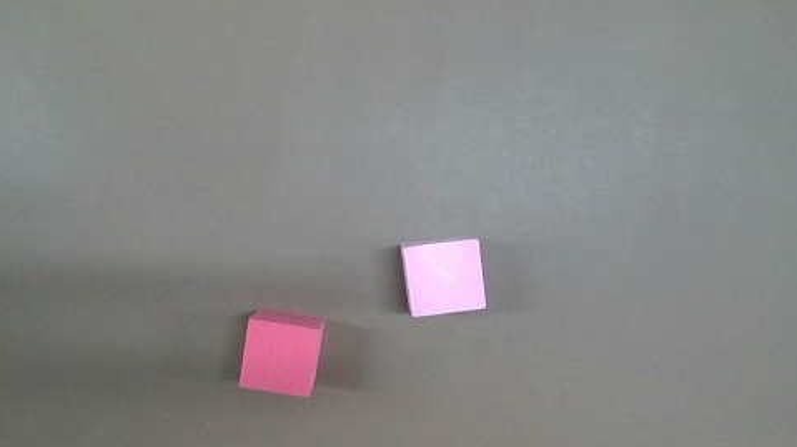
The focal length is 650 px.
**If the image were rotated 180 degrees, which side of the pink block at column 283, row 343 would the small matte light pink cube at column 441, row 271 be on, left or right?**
left

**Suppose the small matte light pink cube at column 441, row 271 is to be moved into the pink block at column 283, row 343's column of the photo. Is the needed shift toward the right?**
no

